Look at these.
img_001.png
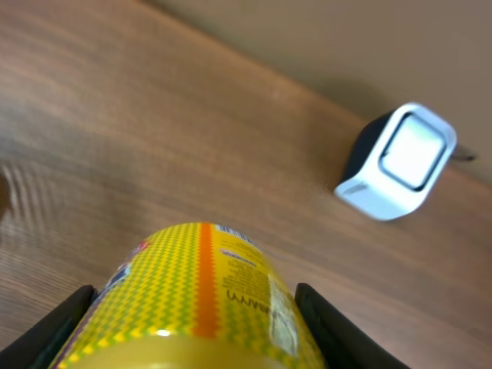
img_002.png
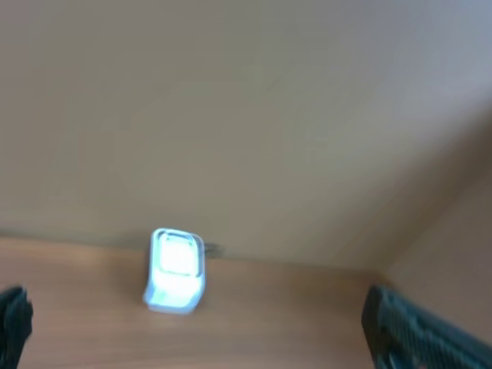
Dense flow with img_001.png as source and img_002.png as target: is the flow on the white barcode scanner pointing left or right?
left
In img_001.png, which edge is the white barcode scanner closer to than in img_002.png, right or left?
right
